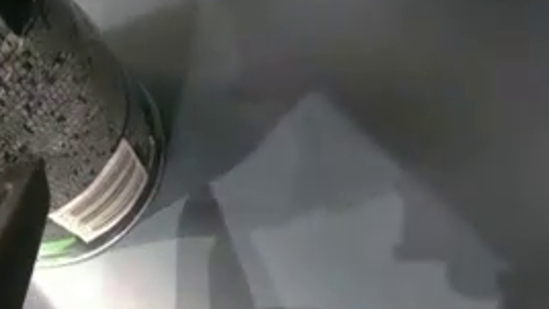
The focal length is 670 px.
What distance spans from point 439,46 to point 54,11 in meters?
0.15

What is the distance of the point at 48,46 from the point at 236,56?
0.12 m

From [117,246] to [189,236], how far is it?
0.90 inches

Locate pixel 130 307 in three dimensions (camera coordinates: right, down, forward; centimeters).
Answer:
(-4.5, 4.8, 20.3)

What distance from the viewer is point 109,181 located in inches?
6.96

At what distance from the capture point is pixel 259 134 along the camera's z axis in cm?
22.2

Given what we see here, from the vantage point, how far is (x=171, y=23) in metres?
0.24

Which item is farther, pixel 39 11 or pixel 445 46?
pixel 445 46

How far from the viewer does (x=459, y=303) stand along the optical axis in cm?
20.1

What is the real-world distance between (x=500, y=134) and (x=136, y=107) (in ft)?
0.38

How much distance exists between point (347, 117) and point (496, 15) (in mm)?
65

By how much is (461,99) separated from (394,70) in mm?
24

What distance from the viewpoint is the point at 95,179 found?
16.8cm

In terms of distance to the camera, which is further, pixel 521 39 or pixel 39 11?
pixel 521 39

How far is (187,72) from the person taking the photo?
0.23m

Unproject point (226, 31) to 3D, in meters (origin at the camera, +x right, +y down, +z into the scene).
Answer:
(-0.017, -0.042, 0.237)

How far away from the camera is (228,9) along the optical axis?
0.24m

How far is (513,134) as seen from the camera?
0.22 metres

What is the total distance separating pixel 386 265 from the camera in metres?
0.20

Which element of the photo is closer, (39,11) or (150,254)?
(39,11)

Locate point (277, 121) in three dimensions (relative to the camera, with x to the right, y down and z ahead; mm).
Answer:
(1, -10, 224)
